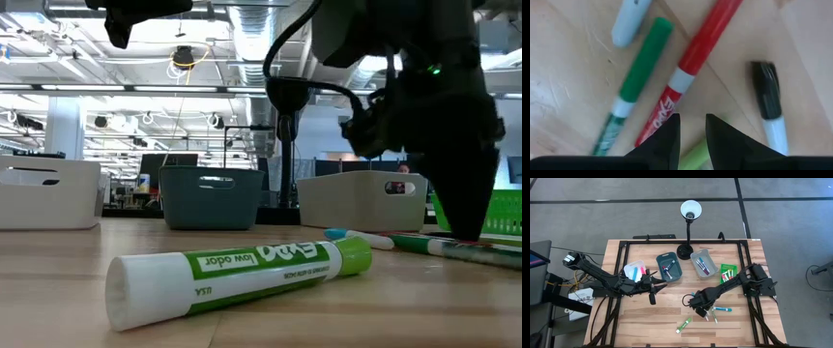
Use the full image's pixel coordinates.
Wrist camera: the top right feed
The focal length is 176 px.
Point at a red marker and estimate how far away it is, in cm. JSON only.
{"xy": [691, 61], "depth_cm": 9.1}
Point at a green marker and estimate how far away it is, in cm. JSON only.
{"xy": [640, 72], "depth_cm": 9.2}
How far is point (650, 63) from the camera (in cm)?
9.1
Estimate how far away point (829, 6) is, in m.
0.087
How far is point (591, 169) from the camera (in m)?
0.036
